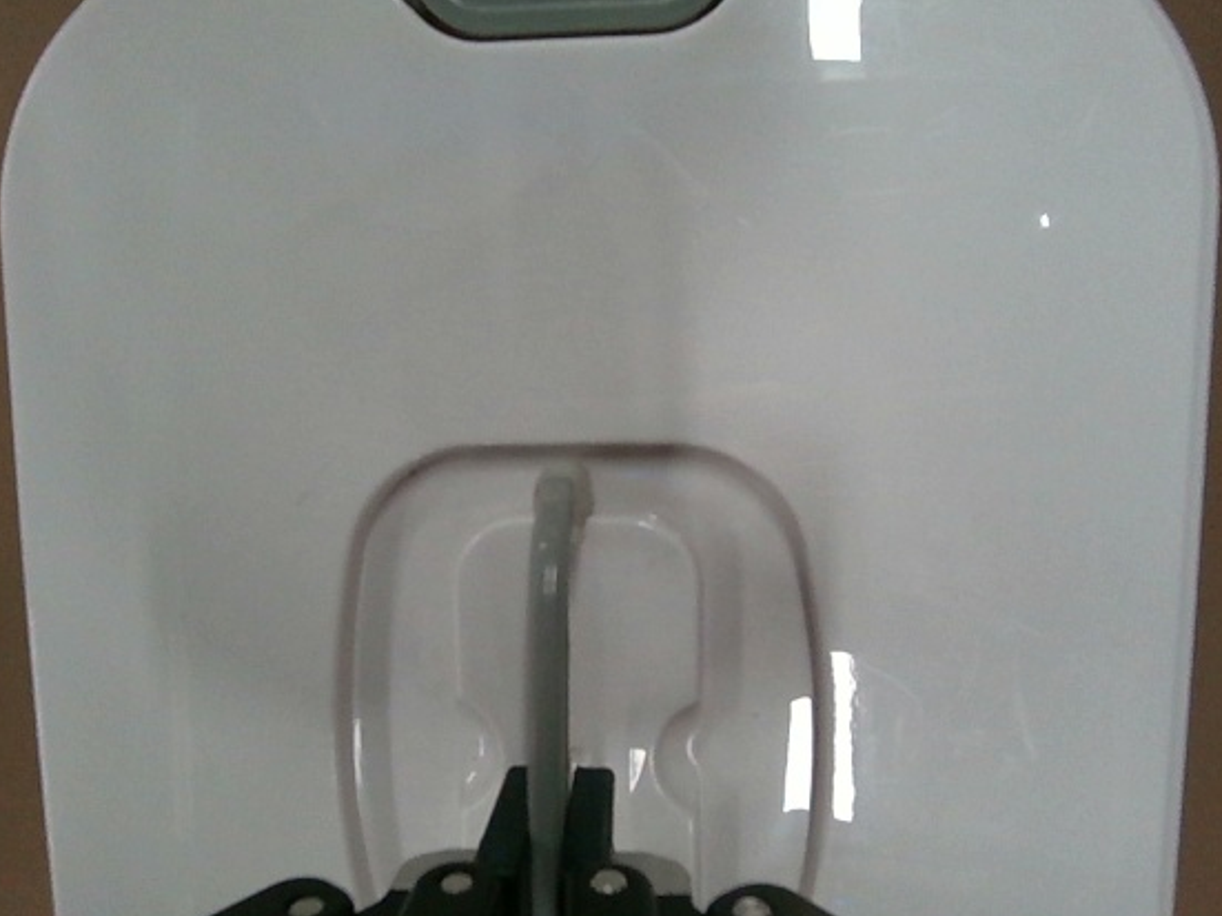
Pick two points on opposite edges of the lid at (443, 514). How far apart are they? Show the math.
True span ≈ 23.0 cm
Edge pixels: (21, 514), (1200, 514)
Span in pixels = 1200 − 21 = 1179 px
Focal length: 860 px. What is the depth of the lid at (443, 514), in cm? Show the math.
Depth = focal length × true span ÷ span in pixels = 860 × 23.0 ÷ 1179 = 16.8 cm
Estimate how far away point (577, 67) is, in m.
0.154
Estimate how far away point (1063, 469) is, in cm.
15.8
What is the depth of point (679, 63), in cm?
15.3
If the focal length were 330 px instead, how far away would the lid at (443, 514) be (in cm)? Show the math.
Depth = focal length × true span ÷ span in pixels = 330 × 23.0 ÷ 1179 = 6.4 cm
